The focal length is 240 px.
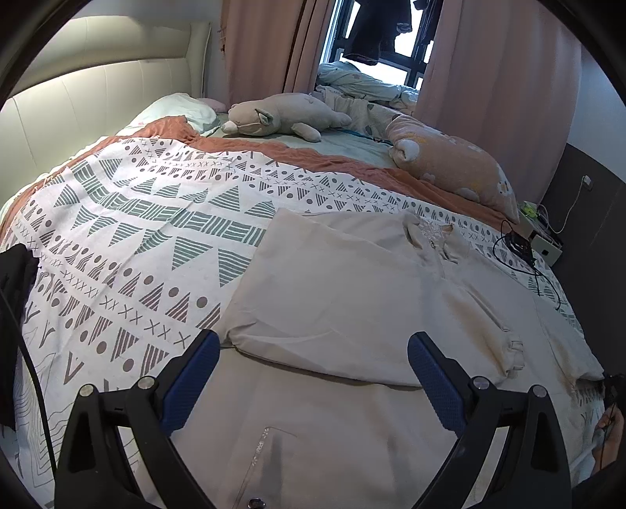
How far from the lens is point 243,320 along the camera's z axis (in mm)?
243

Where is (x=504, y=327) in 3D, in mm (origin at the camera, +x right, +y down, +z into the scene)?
(340, 109, 312)

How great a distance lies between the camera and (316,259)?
35.5 cm

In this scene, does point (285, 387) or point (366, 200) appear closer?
point (285, 387)

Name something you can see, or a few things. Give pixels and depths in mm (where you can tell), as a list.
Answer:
- plush toy (282,120): 847 mm
- gathered cuff (512,354)
- peach pillow (454,168): 733 mm
- beige garment (336,298): 308 mm

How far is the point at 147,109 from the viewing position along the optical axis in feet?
2.31

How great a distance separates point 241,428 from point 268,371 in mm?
66

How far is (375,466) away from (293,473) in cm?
7.5

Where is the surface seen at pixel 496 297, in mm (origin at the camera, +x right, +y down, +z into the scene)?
(373, 64, 378)

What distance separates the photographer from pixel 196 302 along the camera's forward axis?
0.885 feet

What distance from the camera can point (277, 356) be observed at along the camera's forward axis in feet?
0.74

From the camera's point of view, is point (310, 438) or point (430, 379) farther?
point (310, 438)

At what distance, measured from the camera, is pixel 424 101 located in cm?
99.4

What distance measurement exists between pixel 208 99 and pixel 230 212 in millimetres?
1158

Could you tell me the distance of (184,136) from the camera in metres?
0.68

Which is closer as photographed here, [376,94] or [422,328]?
[422,328]

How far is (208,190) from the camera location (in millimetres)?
461

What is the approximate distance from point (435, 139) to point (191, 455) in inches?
41.69
